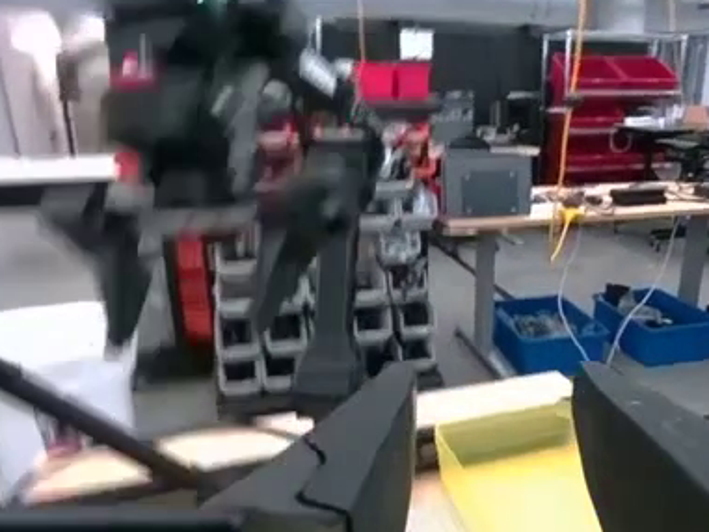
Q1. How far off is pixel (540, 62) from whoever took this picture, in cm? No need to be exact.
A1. It's about 528 cm away.

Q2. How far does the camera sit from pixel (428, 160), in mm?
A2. The depth is 2422 mm.

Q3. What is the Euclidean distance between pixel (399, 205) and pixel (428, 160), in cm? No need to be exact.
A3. Somewhere around 23 cm.

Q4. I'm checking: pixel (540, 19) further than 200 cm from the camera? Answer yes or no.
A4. yes

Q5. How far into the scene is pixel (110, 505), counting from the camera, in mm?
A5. I'd say 696 mm.

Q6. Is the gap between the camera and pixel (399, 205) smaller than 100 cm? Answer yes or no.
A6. no

